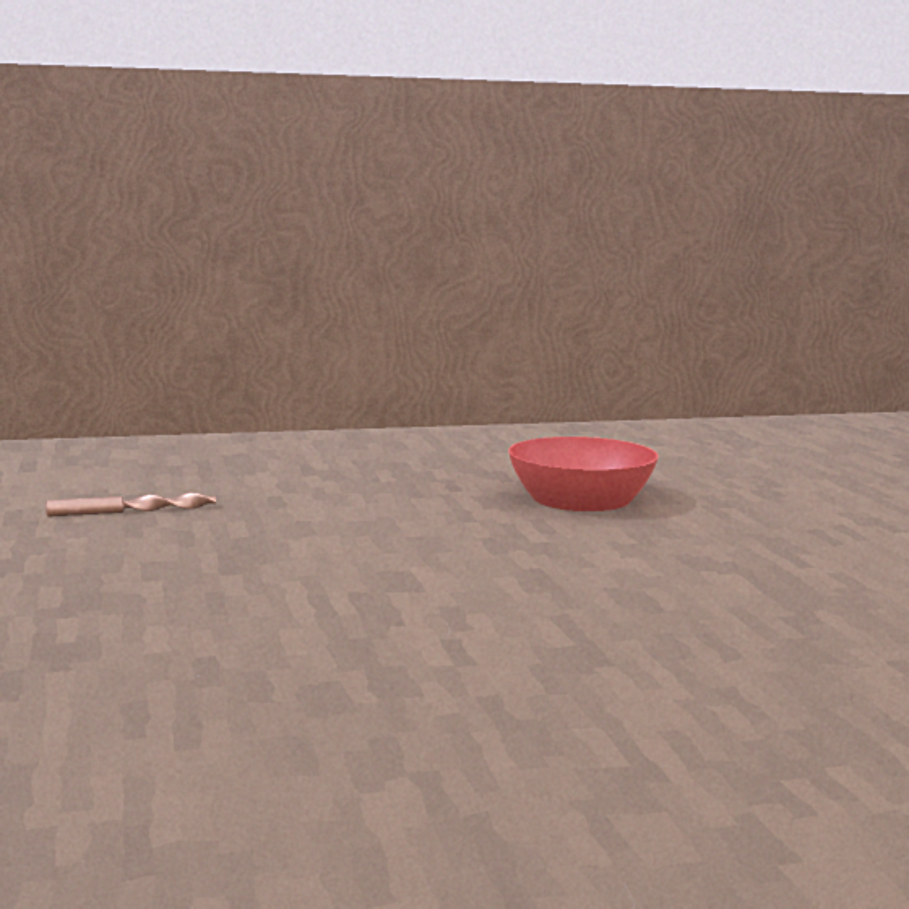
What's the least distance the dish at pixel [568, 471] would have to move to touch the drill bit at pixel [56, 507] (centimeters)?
15.4 cm
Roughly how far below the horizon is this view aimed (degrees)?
13 deg
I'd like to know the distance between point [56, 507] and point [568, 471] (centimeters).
25.5 cm
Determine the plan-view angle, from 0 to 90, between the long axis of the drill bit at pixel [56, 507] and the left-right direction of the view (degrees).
16 deg
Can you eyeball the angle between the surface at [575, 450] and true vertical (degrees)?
22 deg
